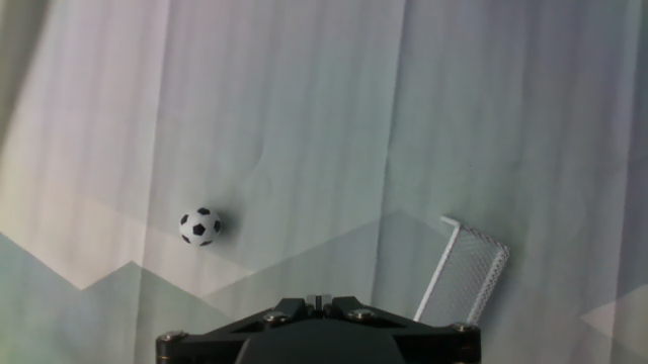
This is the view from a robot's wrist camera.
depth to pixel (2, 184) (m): 0.426
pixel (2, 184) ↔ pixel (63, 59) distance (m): 0.130
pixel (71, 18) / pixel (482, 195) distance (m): 0.417
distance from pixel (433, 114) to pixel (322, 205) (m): 0.135
